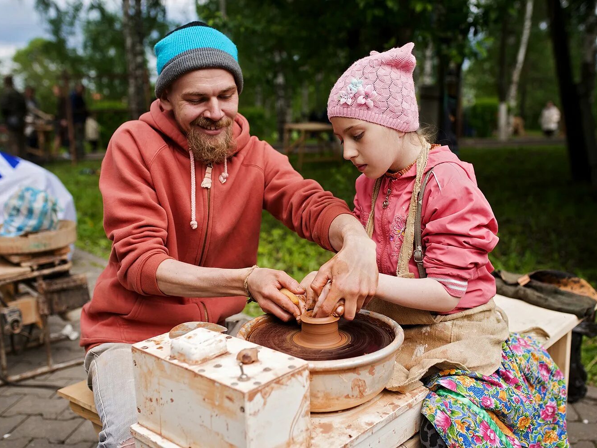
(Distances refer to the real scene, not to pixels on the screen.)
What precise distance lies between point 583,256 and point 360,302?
197 inches

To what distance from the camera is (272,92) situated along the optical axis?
30.5ft

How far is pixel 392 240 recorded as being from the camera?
2046 mm

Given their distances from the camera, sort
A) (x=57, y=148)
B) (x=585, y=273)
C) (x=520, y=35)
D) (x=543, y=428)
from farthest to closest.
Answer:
(x=520, y=35) → (x=57, y=148) → (x=585, y=273) → (x=543, y=428)

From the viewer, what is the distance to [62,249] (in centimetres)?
408

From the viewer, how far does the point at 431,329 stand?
6.47ft

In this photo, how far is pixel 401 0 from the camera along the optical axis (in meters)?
5.39

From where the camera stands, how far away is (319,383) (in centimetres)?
149

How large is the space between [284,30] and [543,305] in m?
5.28

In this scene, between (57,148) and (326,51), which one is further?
(57,148)

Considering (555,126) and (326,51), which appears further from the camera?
(555,126)

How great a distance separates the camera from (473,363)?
1855mm

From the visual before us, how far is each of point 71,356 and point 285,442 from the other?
3.49 meters

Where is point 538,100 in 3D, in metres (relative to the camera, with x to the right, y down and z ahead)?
(15.06, -7.77, 33.18)

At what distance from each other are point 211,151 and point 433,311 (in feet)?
3.65

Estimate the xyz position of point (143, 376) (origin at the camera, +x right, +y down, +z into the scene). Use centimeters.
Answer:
(-42, 42, 147)

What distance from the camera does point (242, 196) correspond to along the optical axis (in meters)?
2.41

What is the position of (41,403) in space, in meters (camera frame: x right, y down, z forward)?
(-1.73, 1.21, 3.63)

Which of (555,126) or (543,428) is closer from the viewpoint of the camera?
(543,428)

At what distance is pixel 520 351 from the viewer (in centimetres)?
214

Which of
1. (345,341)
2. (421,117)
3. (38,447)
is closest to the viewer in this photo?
(345,341)

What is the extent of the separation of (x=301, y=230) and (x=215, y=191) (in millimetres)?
421

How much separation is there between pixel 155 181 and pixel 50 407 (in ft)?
7.32
